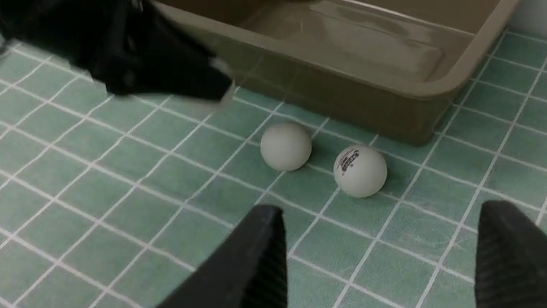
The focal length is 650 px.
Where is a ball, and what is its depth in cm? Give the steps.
Location: (359, 169)
Edges: (333, 171), (386, 171)
Apparent size = 386 − 333 = 53 px
Physical size ≈ 4.0 cm
Depth = focal length × physical size / apparent size = 650 × 4.0 / 53 = 49.1 cm
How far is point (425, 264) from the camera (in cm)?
45.2
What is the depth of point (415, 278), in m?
0.444
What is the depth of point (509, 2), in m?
0.537
